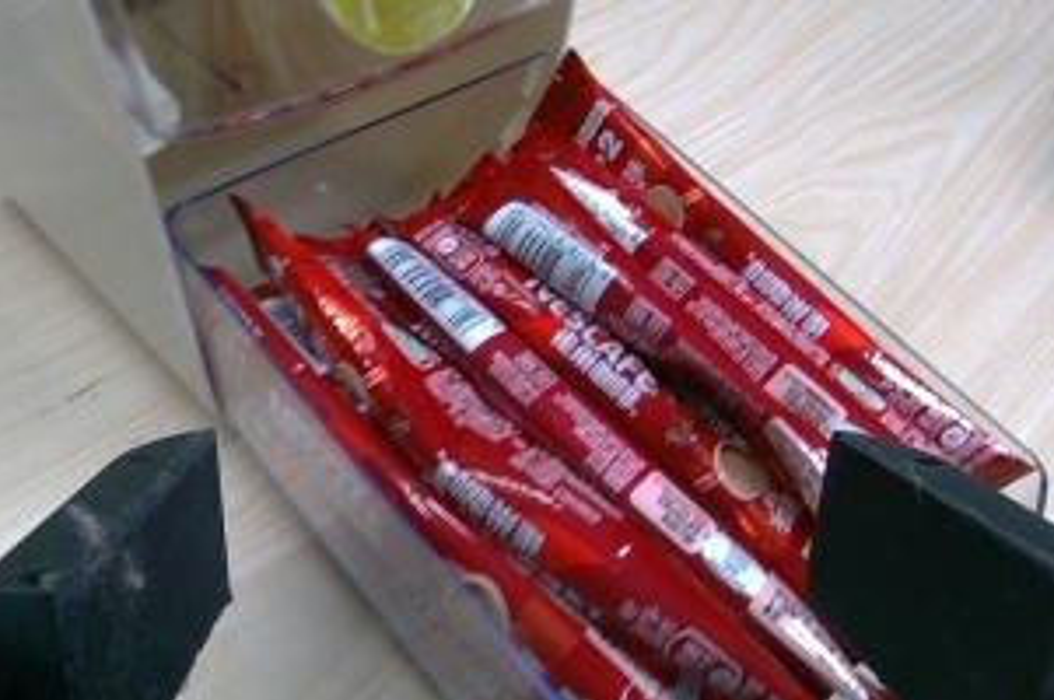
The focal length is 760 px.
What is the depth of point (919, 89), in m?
0.37
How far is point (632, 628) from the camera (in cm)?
12.6
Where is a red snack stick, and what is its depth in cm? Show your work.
Location: (537, 509)
Edges: (474, 524), (538, 449)
Span in pixels = √((538 − 474)² + (524 − 449)²) = 99 px
True span ≈ 1.9 cm
Depth = focal length × true span / span in pixels = 760 × 1.9 / 99 = 14.6 cm
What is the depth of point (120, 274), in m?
0.19
